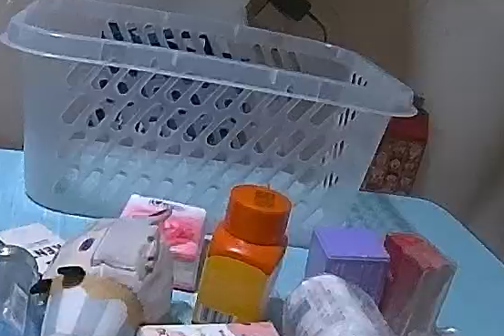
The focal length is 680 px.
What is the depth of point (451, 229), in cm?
57.8
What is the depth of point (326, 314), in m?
0.331
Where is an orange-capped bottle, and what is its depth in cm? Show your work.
Pixel: (249, 241)
Edge pixels: (208, 247), (277, 268)
Span in pixels = sqrt((277 - 208)^2 + (268 - 247)^2) = 72 px
True span ≈ 3.7 cm
Depth = focal length * true span / span in pixels = 680 * 3.7 / 72 = 34.9 cm
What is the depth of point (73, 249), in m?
0.319
